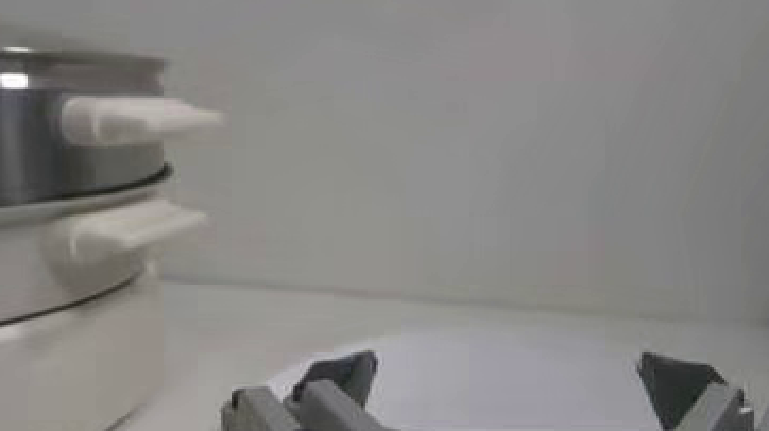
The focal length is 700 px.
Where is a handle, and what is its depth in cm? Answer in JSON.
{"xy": [98, 236], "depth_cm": 34.6}
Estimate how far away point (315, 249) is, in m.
0.697
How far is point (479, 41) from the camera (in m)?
0.653
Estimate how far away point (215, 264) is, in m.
0.705
